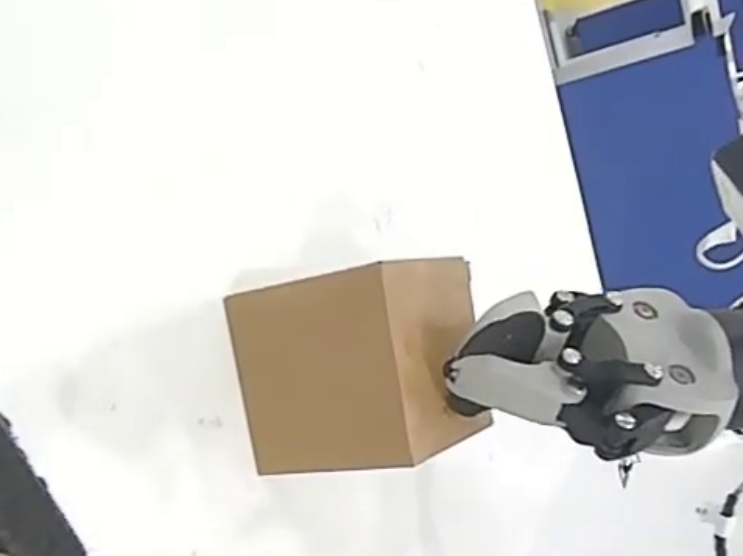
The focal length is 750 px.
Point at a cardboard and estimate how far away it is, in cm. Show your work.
Pixel: (340, 358)
Endpoints: (241, 392), (450, 354)
Span in the image = √((450 - 241)² + (392 - 354)²) = 212 px
Real span ≈ 9.1 cm
Depth = focal length · real span / span in the image = 750 · 9.1 / 212 = 32.2 cm
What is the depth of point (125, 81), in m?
0.282
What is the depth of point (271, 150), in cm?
35.8
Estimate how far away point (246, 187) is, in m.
0.338
